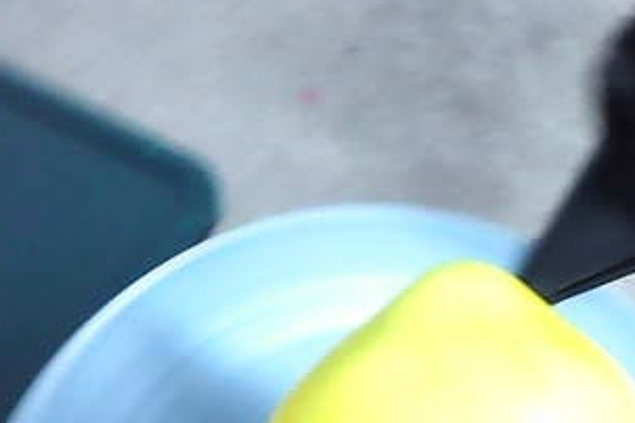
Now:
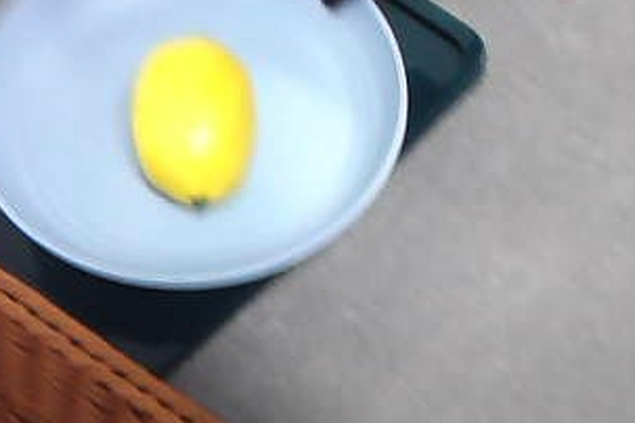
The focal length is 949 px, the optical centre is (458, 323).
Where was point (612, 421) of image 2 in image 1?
out of view
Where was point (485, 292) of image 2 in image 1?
out of view
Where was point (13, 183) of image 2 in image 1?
out of view
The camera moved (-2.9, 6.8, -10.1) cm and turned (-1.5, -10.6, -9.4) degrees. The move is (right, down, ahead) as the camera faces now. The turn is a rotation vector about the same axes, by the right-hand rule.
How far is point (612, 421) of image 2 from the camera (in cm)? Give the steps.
Match in image 1: out of view, so can't triangulate
Depth ≈ 43.1 cm
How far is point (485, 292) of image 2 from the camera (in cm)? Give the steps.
Match in image 1: out of view, so can't triangulate
Depth ≈ 45.8 cm
